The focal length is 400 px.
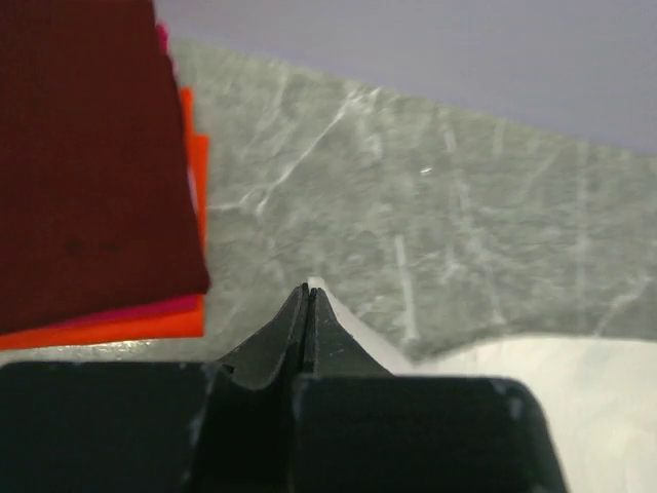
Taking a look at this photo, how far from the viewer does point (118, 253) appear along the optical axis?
0.233m

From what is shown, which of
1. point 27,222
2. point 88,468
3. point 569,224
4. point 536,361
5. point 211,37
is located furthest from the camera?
point 569,224

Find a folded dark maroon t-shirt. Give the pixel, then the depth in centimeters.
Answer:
(82, 154), 23.6 centimeters

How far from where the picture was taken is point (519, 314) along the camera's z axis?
441 mm

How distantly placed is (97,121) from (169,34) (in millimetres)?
165

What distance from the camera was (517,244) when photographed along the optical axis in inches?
18.29

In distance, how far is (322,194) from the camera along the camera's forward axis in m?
0.382

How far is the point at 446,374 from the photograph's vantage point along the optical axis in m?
0.384

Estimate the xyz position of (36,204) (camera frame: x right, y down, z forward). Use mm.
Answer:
(-162, -25, 222)

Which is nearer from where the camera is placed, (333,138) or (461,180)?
(333,138)

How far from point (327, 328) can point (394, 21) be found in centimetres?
34.7

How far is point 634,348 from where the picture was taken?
0.500 m

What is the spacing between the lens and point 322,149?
1.292 feet

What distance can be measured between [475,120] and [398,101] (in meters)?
0.108

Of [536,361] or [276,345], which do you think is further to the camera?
[536,361]

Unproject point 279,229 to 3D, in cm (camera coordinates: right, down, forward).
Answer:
(-4.2, -1.7, 35.8)

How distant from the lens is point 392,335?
37.7 cm

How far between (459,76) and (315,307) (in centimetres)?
40.1

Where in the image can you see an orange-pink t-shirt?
[195,154]
